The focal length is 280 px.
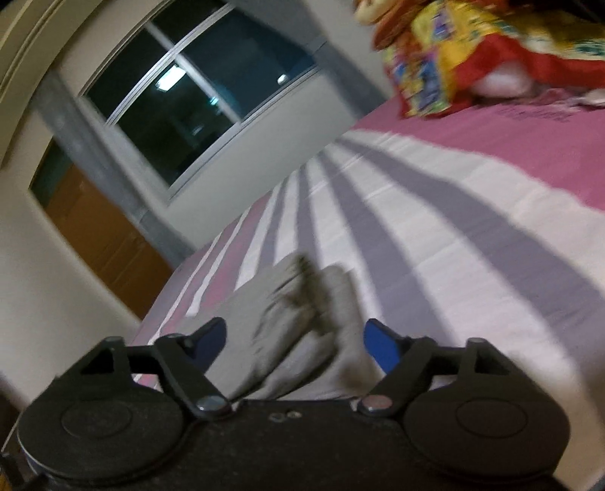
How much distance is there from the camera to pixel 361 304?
267 millimetres

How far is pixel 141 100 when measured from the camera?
5.676 ft

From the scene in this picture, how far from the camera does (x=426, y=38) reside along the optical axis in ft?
1.328

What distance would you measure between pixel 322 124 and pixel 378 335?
1977 millimetres

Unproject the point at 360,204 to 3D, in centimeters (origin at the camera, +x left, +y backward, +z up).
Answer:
(-11.1, -45.3, 9.3)

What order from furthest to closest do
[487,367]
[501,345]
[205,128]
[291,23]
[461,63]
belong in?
[205,128] → [291,23] → [461,63] → [501,345] → [487,367]

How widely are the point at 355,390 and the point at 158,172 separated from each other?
227.0 centimetres

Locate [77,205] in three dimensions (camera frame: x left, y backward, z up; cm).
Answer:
(196.2, -193.5, 49.6)

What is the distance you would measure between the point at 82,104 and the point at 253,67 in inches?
60.13

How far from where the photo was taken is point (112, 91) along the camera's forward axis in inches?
65.49

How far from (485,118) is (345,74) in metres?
1.570

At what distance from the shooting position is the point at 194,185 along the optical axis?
77.96 inches

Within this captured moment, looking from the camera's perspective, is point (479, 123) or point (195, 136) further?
point (195, 136)

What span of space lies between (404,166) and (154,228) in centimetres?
198.2

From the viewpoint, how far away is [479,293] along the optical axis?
6.89 inches

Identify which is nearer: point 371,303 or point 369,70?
point 371,303

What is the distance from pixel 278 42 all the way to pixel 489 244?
6.960 feet

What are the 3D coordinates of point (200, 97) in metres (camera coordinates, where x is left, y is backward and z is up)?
(0.704, -1.765, 1.230)

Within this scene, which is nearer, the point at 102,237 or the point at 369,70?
the point at 369,70

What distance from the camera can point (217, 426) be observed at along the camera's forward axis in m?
0.049

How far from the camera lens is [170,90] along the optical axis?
5.639ft

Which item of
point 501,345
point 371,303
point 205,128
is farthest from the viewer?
point 205,128

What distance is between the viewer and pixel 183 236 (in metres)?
2.098
